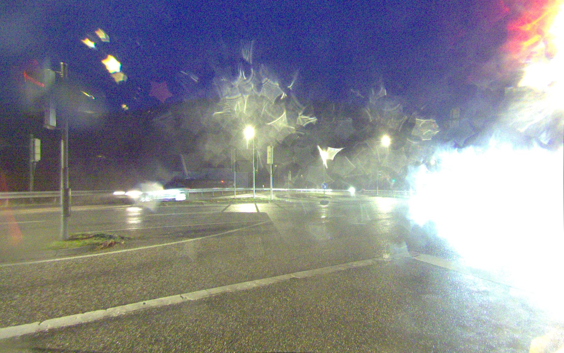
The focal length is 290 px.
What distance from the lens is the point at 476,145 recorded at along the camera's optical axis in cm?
1798

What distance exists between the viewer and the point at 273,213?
1146cm

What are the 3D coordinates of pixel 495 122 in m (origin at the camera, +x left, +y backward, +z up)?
(-12.63, -17.26, 3.20)

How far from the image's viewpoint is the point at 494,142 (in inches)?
690

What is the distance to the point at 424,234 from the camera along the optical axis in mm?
7707

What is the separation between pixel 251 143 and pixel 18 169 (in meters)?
15.7

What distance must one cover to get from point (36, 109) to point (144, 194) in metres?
12.3

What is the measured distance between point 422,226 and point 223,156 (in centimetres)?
1363

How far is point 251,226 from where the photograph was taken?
27.8 ft

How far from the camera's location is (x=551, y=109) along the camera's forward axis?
15683 mm

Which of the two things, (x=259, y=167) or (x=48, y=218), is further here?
(x=259, y=167)

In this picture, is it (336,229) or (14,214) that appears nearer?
(336,229)

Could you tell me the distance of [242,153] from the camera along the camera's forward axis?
771 inches

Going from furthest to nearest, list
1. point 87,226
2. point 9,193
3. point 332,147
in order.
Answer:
point 332,147 > point 9,193 > point 87,226

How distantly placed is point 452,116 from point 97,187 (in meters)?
26.9

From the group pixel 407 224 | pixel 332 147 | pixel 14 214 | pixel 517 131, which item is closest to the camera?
pixel 407 224

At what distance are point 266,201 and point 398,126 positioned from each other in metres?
23.4

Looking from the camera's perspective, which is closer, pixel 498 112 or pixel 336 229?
pixel 336 229

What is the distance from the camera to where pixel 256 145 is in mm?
19865

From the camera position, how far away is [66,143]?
6148mm

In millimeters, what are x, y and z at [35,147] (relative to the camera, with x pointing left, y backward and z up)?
(13559, -15804, 1652)

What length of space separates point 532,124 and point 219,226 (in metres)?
18.1

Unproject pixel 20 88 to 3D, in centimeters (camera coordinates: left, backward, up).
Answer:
(530, -582, 174)
